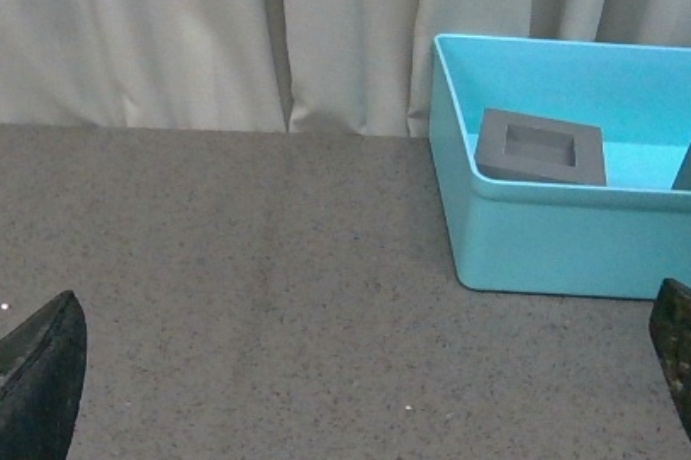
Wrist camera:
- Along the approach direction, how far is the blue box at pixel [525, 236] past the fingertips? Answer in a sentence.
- It's 293 millimeters.
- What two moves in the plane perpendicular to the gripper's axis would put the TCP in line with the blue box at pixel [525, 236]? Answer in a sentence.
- The gripper should go 143 millimeters to the right and 188 millimeters down.
